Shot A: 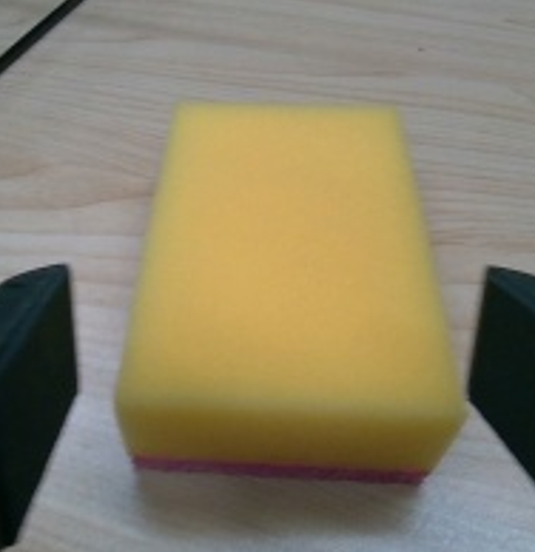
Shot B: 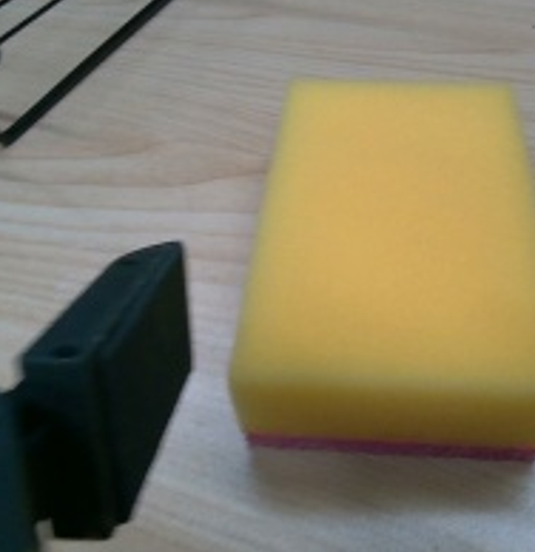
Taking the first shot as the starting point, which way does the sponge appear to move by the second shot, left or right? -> Right.
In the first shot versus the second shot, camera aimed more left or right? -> Right.
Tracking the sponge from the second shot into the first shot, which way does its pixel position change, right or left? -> Left.
